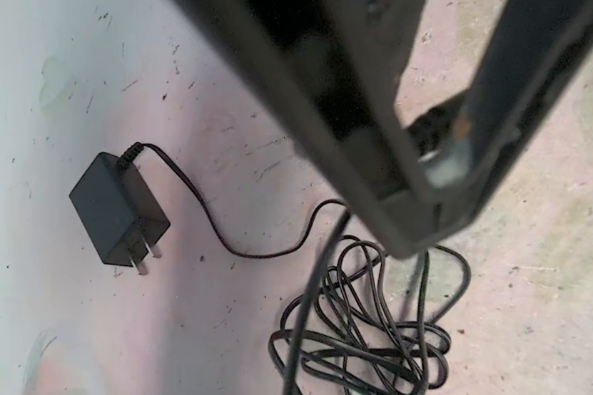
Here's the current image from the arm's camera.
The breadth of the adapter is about 4.0 centimeters.
